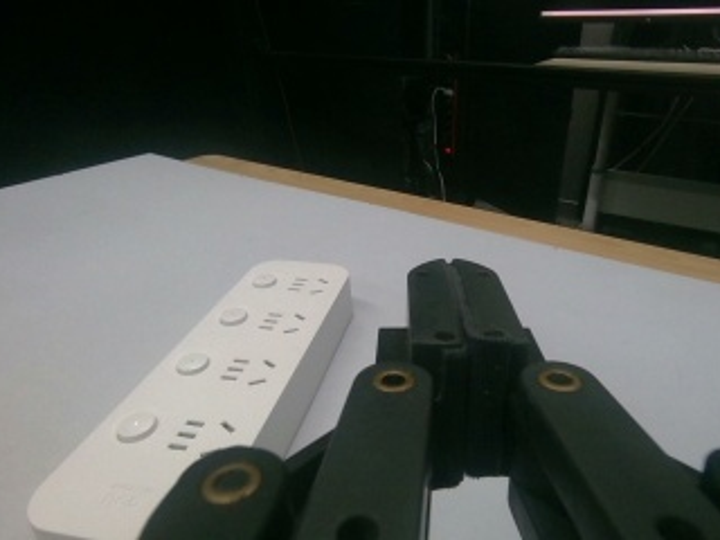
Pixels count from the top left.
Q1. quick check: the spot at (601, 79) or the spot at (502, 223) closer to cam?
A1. The spot at (502, 223)

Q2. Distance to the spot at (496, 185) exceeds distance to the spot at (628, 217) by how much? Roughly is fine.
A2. 39 centimeters

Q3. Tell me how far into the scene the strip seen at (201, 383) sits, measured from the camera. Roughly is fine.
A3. 24 centimeters

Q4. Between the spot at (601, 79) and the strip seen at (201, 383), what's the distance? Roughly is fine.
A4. 109 centimeters

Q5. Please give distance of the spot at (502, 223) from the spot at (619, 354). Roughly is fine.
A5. 24 centimeters

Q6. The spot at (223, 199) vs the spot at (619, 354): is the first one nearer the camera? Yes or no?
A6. No

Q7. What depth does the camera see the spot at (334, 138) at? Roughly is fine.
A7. 173 centimeters

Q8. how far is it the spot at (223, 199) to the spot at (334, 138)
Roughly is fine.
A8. 122 centimeters

